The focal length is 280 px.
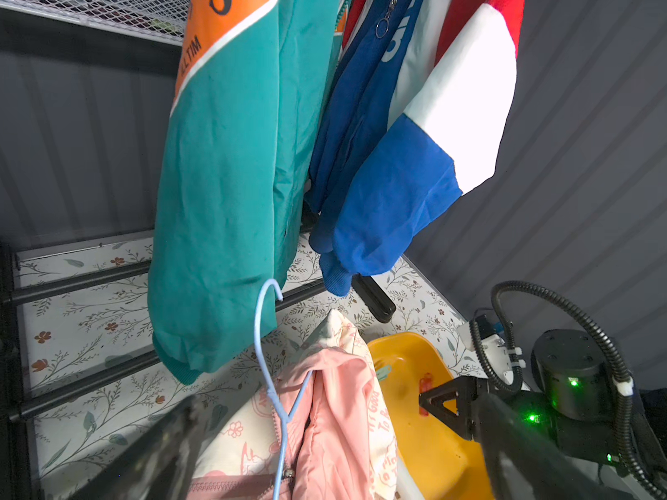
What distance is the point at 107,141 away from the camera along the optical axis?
0.45 meters

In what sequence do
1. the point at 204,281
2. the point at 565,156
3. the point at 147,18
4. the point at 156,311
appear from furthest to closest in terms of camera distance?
the point at 565,156 → the point at 147,18 → the point at 156,311 → the point at 204,281

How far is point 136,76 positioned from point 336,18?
37.0cm

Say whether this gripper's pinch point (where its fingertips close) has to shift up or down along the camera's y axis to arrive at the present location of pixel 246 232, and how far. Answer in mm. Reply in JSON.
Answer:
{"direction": "up", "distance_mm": 61}

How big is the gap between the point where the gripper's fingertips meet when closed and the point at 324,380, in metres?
0.22

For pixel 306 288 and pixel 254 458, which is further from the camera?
pixel 306 288

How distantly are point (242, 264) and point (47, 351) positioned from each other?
0.39 metres

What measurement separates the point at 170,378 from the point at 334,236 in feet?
1.05

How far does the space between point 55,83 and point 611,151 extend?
858 mm

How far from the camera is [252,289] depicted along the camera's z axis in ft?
0.69

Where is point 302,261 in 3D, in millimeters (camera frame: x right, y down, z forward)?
(-72, 25, 647)

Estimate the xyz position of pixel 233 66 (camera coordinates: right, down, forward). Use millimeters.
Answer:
(-48, -83, 136)

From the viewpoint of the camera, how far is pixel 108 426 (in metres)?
0.35

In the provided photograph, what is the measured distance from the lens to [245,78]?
140 millimetres

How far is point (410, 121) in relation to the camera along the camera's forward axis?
23.9 centimetres

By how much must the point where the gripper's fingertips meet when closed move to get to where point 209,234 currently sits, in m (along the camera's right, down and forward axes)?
(-0.082, -0.060, 0.089)

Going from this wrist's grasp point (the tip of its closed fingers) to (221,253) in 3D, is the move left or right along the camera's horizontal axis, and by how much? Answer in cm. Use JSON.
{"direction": "left", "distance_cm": 7.7}

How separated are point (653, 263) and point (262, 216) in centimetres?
65.9

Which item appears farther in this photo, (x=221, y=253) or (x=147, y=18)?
(x=147, y=18)

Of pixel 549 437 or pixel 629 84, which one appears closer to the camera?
pixel 549 437

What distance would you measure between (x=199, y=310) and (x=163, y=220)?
2.72 inches

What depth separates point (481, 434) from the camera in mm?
93

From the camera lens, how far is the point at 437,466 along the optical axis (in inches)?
17.19

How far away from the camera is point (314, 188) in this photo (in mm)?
501

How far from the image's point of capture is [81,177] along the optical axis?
1.508 feet

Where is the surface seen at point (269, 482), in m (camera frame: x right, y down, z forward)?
(-0.063, 0.215, 0.277)

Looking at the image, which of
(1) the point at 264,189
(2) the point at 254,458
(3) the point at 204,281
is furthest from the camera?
(2) the point at 254,458
